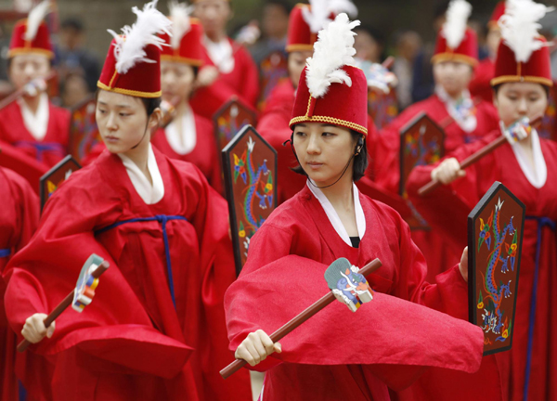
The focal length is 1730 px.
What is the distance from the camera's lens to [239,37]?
18.2 metres

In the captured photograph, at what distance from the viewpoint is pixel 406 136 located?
11.2 m

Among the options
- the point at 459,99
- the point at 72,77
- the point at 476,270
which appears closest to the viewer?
the point at 476,270

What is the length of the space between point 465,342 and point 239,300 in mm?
707

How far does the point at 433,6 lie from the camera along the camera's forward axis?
86.7 ft

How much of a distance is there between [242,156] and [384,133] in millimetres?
5512

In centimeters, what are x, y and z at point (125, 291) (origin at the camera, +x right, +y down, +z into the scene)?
(-62, 37, 708)

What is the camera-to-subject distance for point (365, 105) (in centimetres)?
593

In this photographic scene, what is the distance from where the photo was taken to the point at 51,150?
13.5 metres

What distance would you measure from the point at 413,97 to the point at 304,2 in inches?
238

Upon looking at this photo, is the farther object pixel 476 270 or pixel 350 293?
pixel 476 270

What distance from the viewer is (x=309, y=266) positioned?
5527mm

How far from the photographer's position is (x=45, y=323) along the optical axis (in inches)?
253

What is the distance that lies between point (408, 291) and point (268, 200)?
1.81m

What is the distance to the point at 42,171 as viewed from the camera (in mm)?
11617

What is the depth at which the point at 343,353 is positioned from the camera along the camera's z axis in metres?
5.21

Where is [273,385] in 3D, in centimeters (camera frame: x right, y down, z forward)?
(-2, 62, 580)

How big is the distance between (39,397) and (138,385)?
34.5 inches

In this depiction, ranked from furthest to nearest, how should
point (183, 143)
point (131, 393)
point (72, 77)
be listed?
point (72, 77)
point (183, 143)
point (131, 393)

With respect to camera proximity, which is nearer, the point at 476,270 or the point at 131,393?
the point at 476,270

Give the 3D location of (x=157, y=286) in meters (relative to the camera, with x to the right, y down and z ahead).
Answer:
(-0.51, 0.36, 7.32)

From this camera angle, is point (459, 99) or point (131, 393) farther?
point (459, 99)

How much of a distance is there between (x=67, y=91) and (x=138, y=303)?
12295mm
